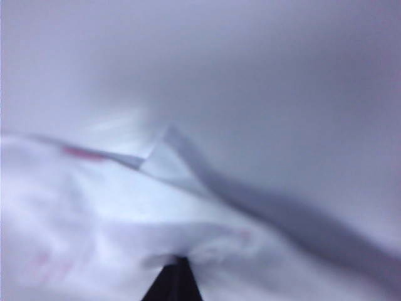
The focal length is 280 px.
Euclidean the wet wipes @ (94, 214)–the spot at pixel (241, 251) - 5.8 centimeters
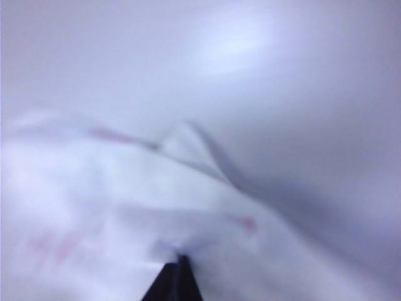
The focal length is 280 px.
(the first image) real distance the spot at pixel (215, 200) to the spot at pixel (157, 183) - 2.3 centimeters
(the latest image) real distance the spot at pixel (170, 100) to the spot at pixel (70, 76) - 3.6 centimeters
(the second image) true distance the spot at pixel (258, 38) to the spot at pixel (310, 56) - 1.5 centimeters
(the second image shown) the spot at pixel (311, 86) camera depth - 7.7 centimeters
